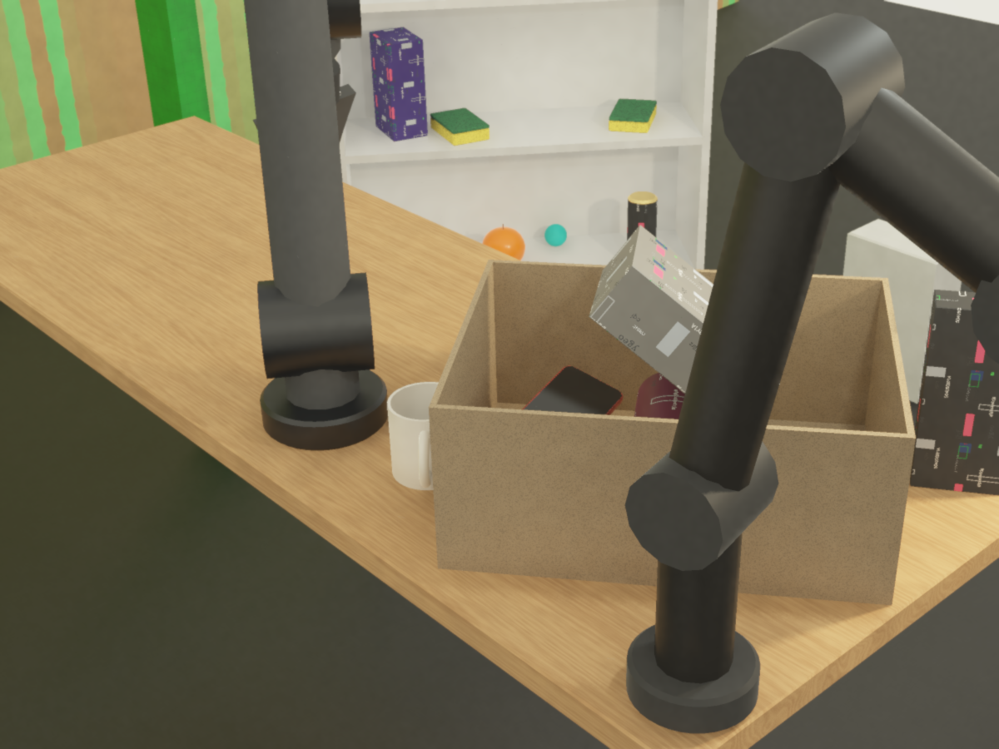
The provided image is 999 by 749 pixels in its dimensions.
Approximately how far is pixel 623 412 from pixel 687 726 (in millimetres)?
482

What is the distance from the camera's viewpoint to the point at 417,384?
1413 millimetres

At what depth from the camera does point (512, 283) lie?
145.5cm

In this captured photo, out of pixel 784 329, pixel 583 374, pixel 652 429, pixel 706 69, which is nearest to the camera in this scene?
pixel 784 329

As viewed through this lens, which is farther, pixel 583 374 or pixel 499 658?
pixel 583 374

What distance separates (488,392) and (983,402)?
0.49 metres

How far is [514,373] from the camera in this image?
4.944ft

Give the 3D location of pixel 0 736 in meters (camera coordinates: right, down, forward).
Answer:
(-0.814, 0.591, 2.300)

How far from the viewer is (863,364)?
1.44 meters

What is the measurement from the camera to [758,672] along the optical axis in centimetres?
110.1

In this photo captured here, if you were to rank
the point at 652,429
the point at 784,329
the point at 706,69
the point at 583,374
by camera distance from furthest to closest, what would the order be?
the point at 706,69 → the point at 583,374 → the point at 652,429 → the point at 784,329

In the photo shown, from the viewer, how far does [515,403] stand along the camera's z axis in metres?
1.52

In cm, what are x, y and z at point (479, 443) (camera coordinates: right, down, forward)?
(-1.7, 5.9, 120.5)

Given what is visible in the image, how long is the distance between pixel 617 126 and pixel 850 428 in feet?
3.65

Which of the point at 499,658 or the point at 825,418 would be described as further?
the point at 825,418

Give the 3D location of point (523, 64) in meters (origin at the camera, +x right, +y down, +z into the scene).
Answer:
(0.043, -0.557, 2.533)

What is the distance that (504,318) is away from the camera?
147.6cm

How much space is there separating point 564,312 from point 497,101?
1185 mm

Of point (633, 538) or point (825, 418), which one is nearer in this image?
point (633, 538)

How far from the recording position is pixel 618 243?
2668 millimetres

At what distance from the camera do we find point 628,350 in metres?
1.47

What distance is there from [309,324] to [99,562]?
148.0 centimetres

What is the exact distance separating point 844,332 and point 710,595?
469mm
